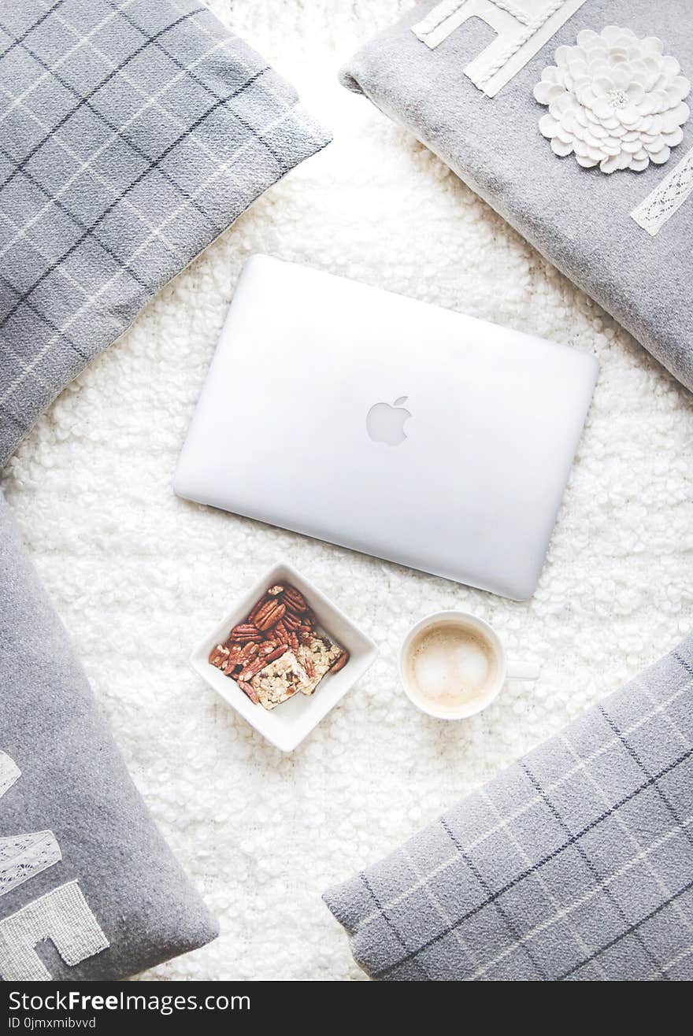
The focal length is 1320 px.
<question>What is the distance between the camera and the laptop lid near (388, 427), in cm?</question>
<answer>~105.0 centimetres</answer>
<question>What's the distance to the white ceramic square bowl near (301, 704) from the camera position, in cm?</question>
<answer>~104.6 centimetres</answer>
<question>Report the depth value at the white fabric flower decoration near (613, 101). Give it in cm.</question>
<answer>~104.2 centimetres</answer>
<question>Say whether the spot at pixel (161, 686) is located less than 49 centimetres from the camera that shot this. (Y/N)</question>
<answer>N</answer>
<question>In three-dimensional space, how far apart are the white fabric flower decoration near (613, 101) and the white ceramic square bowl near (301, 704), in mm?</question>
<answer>~537 millimetres</answer>
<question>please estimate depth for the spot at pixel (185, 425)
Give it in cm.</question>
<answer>~108.2 centimetres</answer>
